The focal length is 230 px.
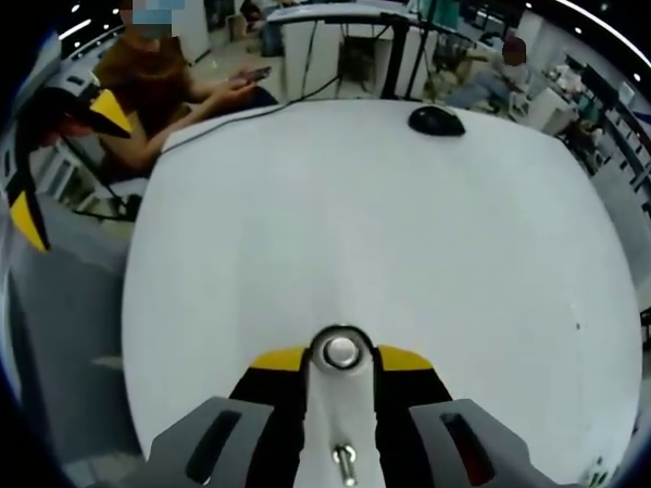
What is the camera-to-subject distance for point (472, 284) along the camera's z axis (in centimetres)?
20.5

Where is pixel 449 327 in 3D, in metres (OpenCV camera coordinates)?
(0.116, 0.079, 0.185)

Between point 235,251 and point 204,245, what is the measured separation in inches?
1.52

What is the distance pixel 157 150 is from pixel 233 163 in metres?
0.339

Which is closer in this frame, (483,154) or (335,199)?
(335,199)

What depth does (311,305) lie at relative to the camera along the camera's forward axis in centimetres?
19.6

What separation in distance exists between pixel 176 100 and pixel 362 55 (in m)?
1.863

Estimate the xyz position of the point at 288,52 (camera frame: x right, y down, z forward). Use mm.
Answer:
(-328, -1606, 1424)

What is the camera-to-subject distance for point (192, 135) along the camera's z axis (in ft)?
1.046

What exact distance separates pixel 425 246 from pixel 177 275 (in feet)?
0.861

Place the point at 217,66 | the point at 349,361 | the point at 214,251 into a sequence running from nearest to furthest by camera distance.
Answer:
the point at 349,361 < the point at 214,251 < the point at 217,66

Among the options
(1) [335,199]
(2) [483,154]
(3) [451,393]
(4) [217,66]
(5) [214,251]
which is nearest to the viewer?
(3) [451,393]

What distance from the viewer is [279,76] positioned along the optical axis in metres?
2.055

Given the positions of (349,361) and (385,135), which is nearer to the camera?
(349,361)

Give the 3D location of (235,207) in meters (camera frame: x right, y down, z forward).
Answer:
(-0.102, -0.042, 0.245)

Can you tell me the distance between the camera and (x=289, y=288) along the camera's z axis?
0.666 feet

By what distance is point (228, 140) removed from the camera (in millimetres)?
304

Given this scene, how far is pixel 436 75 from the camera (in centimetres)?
168.7

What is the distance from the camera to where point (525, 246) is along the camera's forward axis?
0.228m

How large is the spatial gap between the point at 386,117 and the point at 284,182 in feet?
0.718

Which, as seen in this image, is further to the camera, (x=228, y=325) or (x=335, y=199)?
(x=335, y=199)

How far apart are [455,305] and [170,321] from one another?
284mm

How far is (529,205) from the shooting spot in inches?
10.39
